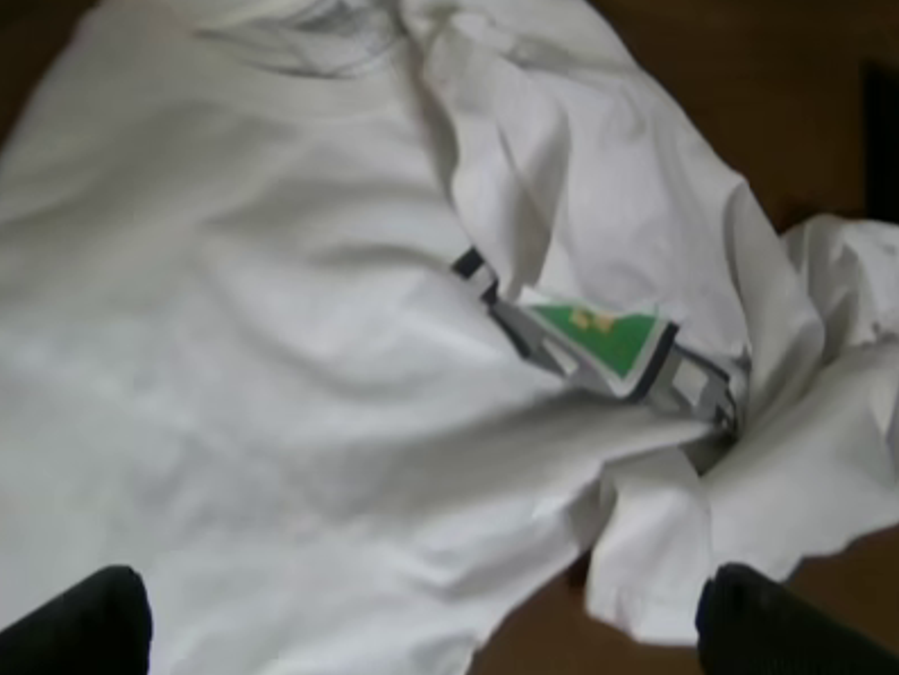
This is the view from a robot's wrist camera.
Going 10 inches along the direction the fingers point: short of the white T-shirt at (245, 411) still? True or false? false
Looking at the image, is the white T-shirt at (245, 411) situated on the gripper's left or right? left
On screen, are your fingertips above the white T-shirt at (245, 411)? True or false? false
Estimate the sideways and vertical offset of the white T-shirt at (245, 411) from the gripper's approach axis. 2.6 inches to the left / 2.6 inches down
